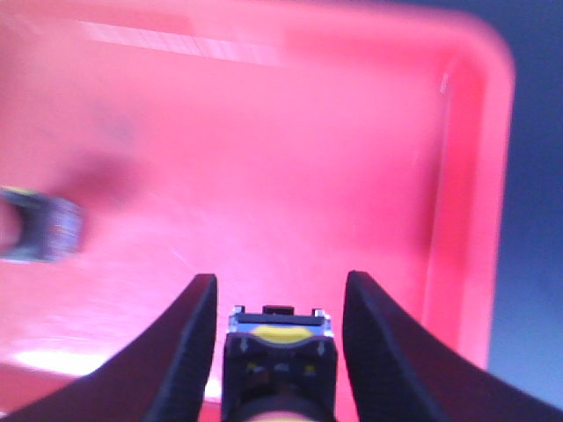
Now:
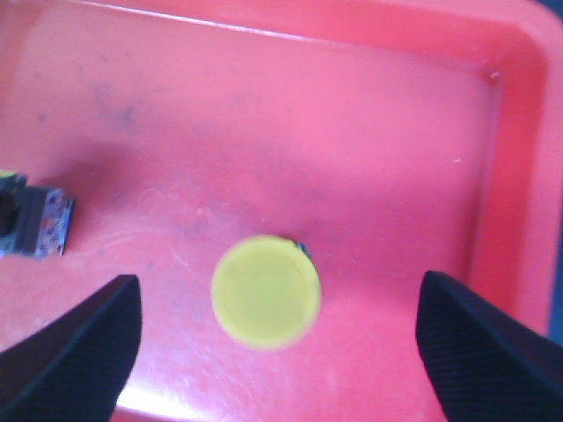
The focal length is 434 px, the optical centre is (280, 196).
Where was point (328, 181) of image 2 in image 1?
[306, 181]
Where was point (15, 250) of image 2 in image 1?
[35, 255]
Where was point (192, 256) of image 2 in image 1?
[189, 252]
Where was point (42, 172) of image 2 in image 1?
[47, 185]
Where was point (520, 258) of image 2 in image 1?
[466, 240]
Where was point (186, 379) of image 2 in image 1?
hidden
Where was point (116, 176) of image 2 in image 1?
[117, 184]
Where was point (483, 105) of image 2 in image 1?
[435, 110]
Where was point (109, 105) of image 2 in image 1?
[106, 119]
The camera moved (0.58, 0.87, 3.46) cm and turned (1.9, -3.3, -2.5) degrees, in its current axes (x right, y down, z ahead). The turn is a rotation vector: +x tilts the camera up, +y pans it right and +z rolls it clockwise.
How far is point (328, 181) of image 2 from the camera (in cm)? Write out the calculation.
Match in image 1: (306, 181)
Lens distortion: small
With the camera's turn undone = (306, 181) rotated by (-1.9, 3.3, 2.5) degrees = (331, 197)
Disparity in y = 197 - 181 = 16 px
Pixels from centre = 197 - 196 = 1 px
Depth = (focal length * move down - pixels from centre * move ahead) / disparity = (434 * 0.87 - 1 * 3.46) / 16 = (377.58 - 3.46) / 16 = 374.12 / 16 = 23.4 cm
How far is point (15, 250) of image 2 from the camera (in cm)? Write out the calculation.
Match in image 1: (35, 255)
Lens distortion: small
With the camera's turn undone = (35, 255) rotated by (-1.9, 3.3, 2.5) degrees = (63, 258)
Disparity in x = 63 - 15 = 48 px
Pixels from centre = 63 - 280 = -217 px
Depth = (focal length * move right - pixels from centre * move ahead) / disparity = (434 * 0.58 - (-217) * 3.46) / 48 = (251.72 - (-750.82)) / 48 = 1002.54 / 48 = 20.9 cm
